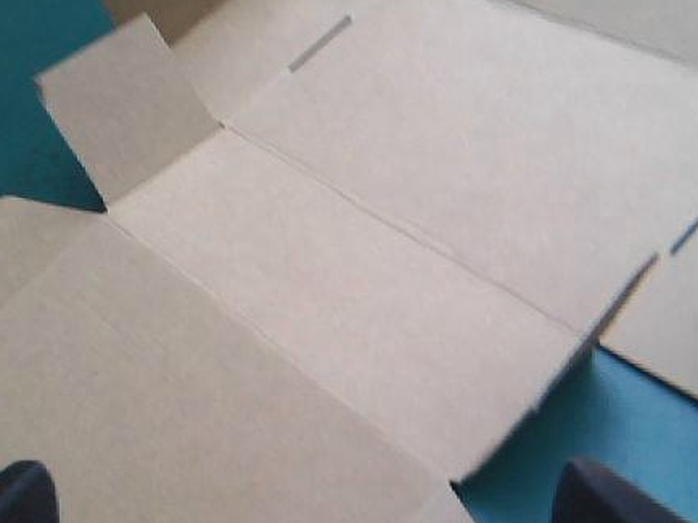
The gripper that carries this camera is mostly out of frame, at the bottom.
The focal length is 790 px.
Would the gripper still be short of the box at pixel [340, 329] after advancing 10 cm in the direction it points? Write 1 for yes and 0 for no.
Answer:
1
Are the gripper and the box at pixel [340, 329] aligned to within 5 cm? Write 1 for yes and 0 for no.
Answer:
0
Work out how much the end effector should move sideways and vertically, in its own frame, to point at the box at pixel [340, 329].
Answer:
right: 2.4 cm / down: 8.2 cm
